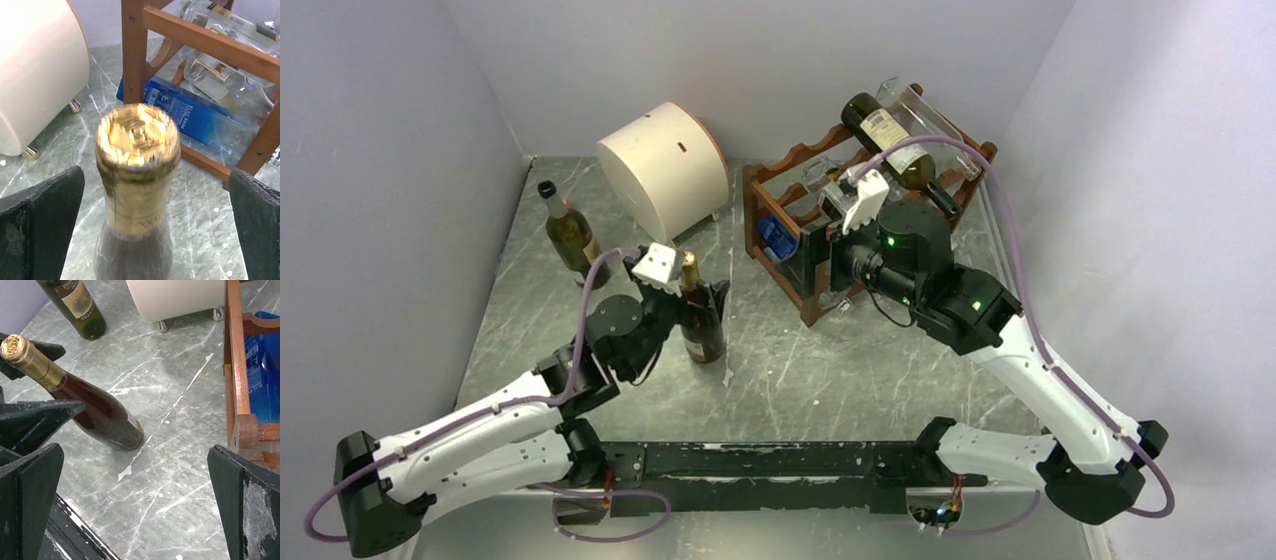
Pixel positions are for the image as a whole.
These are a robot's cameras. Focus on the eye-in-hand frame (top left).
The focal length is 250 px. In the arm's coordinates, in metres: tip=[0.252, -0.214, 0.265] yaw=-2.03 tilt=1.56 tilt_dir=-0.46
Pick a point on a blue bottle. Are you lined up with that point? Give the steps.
Blue bottle: pixel (193, 119)
Spot straight below the gripper: (135, 267)
Gap right in the image ≈ 0.076 m
Gap up in the image ≈ 0.212 m
Image right, in the arm's axes = (cos(yaw), sin(yaw)) = (cos(-2.03), sin(-2.03)) = (-0.443, -0.896)
Image up, in the arm's axes = (-sin(yaw), cos(yaw)) = (0.896, -0.443)
Move = gap right × image right + gap up × image up = 0.076 × (-0.443, -0.896) + 0.212 × (0.896, -0.443) = (0.156, -0.162) m
Target = tip + move = (0.252, -0.214) + (0.156, -0.162) = (0.408, -0.376) m
Distance to move = √(0.156² + (-0.162)²) = 0.225 m
Lined up (within 0.02 m)? 0.225 ≥ 0.02, so no
